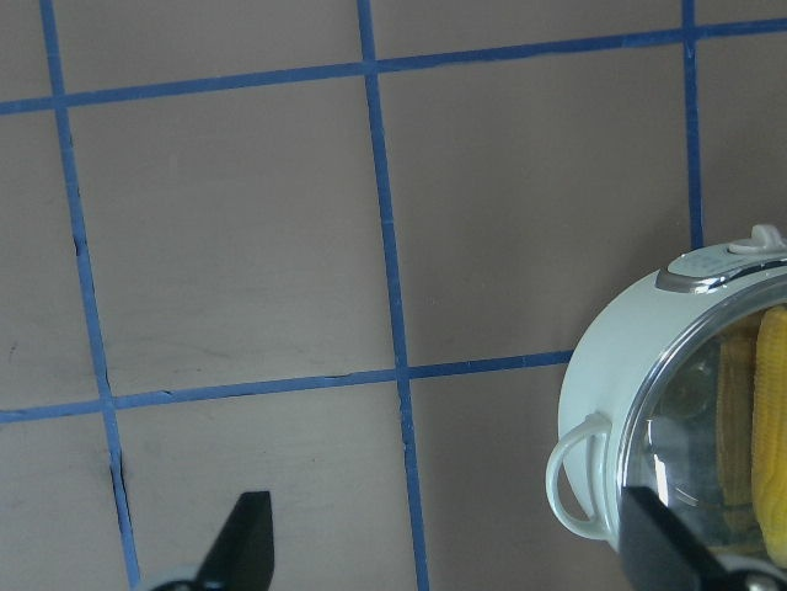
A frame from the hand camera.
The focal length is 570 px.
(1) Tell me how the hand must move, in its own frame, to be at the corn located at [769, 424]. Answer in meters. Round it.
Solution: 0.24 meters to the right, 0.05 meters down, 0.22 meters forward.
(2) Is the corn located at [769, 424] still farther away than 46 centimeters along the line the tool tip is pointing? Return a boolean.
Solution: False
